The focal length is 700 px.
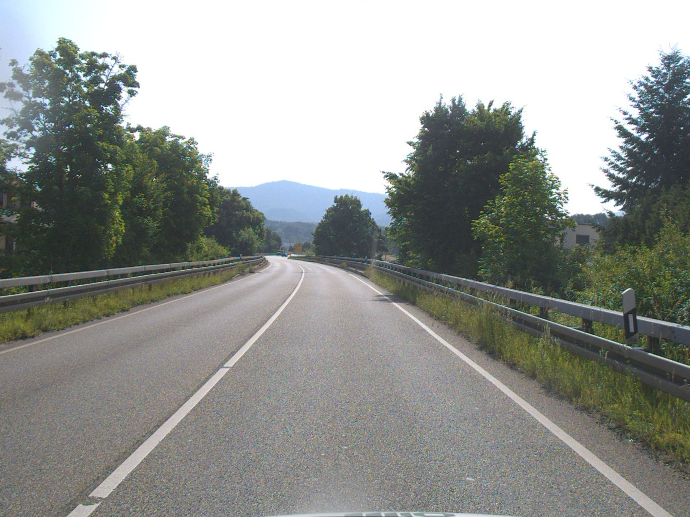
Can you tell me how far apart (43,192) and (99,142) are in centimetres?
224

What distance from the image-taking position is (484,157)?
26828mm

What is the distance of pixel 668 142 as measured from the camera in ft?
139

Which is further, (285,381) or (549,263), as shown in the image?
(549,263)

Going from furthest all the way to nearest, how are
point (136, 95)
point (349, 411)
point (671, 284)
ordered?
point (136, 95) > point (671, 284) > point (349, 411)

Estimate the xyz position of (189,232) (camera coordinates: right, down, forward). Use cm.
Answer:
(-782, -126, 3530)

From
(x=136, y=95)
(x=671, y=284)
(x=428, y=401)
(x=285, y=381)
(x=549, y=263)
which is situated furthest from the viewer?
(x=136, y=95)

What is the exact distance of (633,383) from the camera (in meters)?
6.83

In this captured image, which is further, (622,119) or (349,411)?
(622,119)

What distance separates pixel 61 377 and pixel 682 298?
28.5ft

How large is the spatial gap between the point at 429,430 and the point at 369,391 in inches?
69.0

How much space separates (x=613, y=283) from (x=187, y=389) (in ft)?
22.3

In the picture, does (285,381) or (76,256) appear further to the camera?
(76,256)

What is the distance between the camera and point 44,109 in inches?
871

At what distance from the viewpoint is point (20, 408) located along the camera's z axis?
706cm

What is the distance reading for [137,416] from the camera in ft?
21.5

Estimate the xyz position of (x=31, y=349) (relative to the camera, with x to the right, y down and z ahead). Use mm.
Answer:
(-4983, 1377, 11220)

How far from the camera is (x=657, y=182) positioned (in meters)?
42.3

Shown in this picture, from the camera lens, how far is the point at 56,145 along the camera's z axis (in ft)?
67.4

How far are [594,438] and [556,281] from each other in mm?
10625

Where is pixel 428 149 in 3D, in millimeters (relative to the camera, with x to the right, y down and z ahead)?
(3370, -4222, 28097)

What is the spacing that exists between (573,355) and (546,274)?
28.4 feet

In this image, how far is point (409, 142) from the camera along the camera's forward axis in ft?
101
